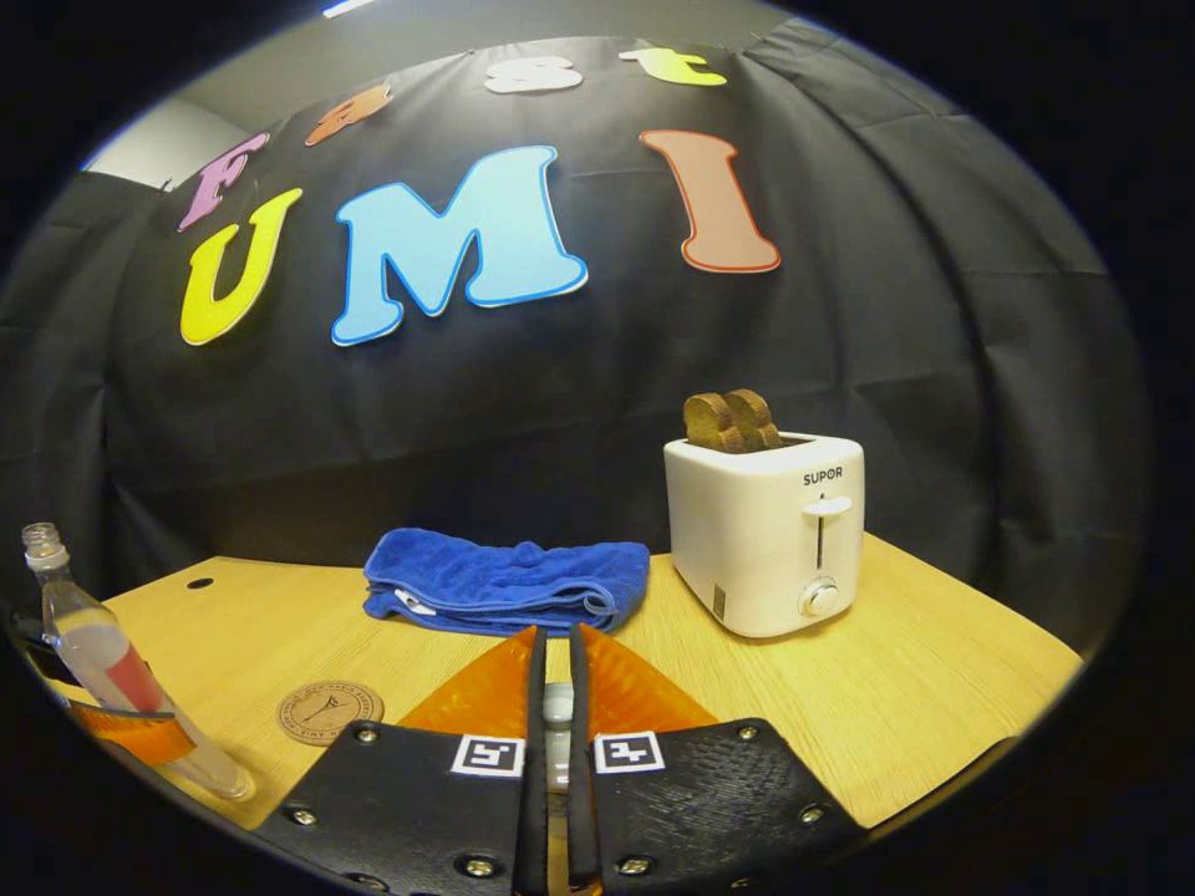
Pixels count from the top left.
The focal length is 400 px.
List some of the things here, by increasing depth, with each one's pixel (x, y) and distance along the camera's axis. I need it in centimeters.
round brown coaster: [315, 713]; 19.3 cm
white toaster: [769, 540]; 23.8 cm
blue towel: [436, 580]; 40.6 cm
blue letter: [502, 202]; 41.7 cm

